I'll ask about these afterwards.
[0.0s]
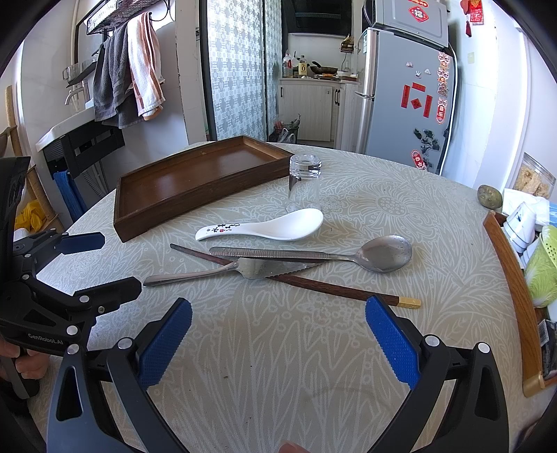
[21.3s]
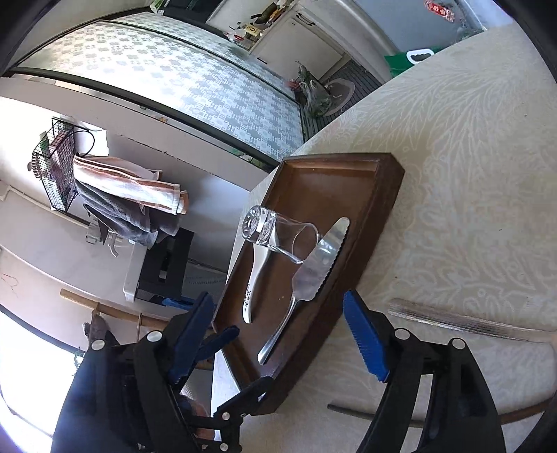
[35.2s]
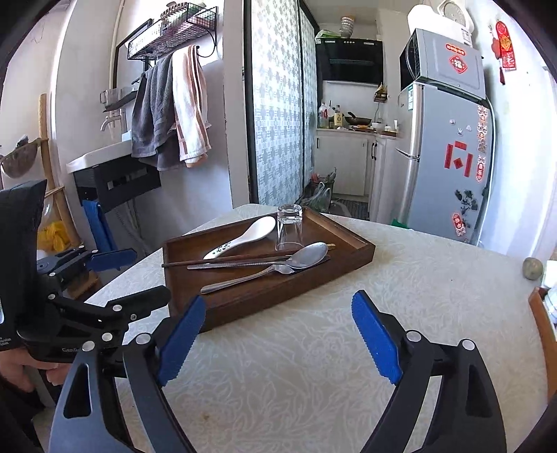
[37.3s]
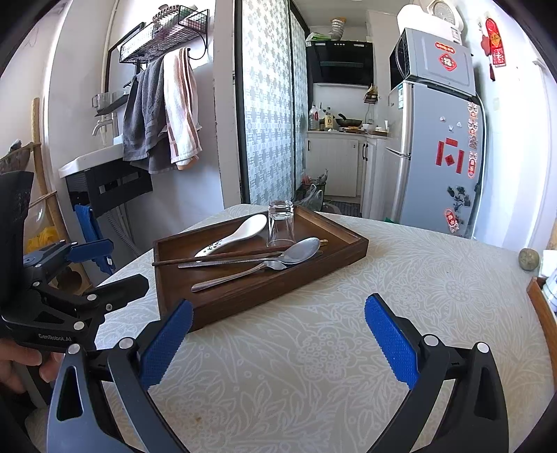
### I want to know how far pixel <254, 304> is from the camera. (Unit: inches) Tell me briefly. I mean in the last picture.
Approximately 8.8 inches.

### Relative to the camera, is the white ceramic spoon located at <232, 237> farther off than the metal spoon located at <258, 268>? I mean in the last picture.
yes

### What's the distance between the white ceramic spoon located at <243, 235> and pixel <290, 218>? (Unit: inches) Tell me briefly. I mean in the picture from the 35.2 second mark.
I'd say 3.6 inches.

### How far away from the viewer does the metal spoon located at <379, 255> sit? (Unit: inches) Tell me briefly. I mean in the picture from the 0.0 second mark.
Close to 6.9 inches.

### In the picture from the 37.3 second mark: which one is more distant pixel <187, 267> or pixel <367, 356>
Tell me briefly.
Pixel <187, 267> lies farther out.

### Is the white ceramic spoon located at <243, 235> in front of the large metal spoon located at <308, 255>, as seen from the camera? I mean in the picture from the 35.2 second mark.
no

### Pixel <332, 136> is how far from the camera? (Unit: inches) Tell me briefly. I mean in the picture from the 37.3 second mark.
Looks like 75.6 inches.

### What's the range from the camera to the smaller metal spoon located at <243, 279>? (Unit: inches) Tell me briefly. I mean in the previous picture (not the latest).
10.2 inches from the camera.

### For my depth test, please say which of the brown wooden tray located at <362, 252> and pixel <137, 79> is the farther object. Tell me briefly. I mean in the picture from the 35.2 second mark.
It would be pixel <137, 79>.

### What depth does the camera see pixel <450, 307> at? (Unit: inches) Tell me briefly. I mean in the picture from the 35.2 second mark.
It's roughly 7.9 inches from the lens.

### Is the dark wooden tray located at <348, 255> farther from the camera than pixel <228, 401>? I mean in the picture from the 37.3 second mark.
yes

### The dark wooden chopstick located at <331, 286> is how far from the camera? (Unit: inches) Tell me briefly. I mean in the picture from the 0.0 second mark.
6.6 inches from the camera.

